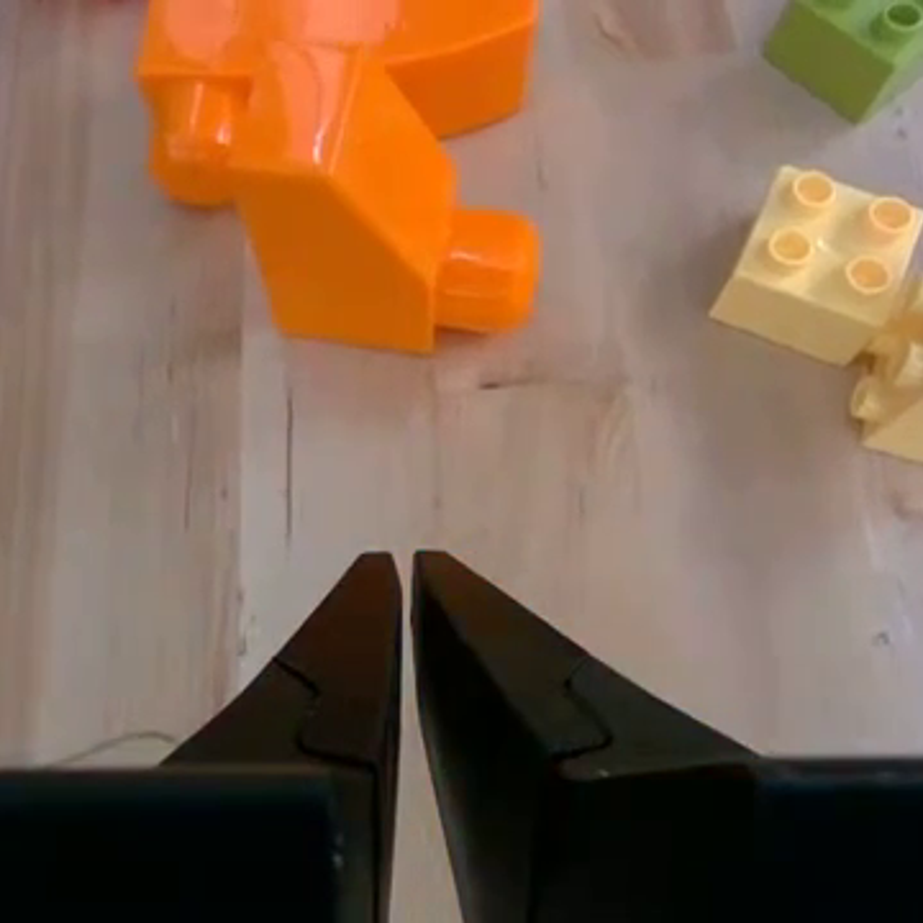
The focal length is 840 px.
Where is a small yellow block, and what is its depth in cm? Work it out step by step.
Location: (814, 291)
Opposite edges: (789, 345), (850, 187)
Span in the image = √((850 − 789)² + (345 − 187)²) = 169 px
Physical span ≈ 3.5 cm
Depth = focal length × physical span / span in the image = 840 × 3.5 / 169 = 17.4 cm
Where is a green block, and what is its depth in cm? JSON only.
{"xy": [852, 47], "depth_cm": 19.8}
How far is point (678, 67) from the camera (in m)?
0.22
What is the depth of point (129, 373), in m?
0.20
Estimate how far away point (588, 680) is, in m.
0.07
